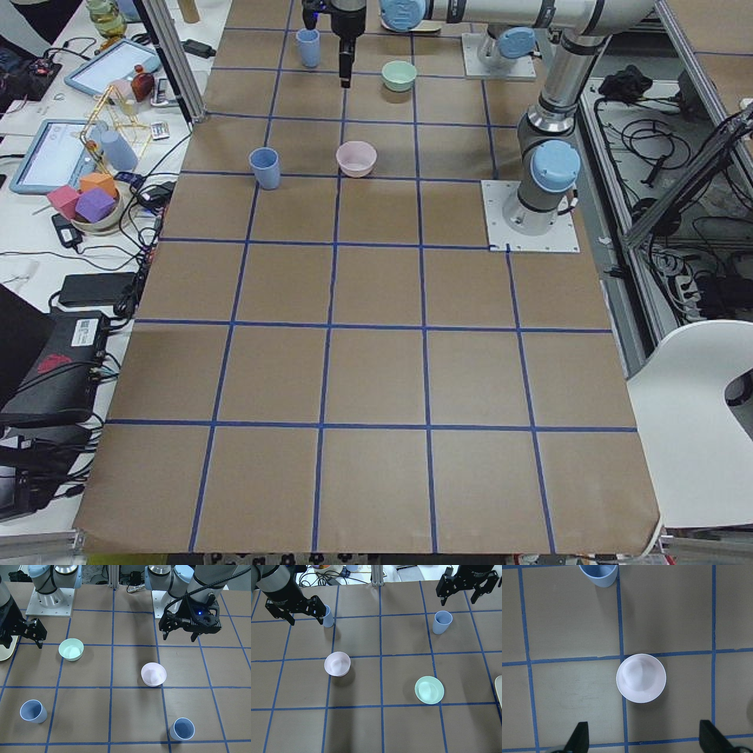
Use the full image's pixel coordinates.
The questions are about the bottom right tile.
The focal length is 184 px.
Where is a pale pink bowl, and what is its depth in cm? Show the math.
Position in the image: (640, 677)
Edge pixels: (616, 678), (666, 678)
Size in pixels = 666 - 616 = 50 px
Actual size ~ 12.0 cm
Distance from the camera = focal length * actual size / size in pixels = 184 * 12.0 / 50 = 44.2 cm
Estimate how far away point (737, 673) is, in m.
0.490
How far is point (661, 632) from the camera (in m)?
0.476
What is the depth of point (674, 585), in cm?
46.5
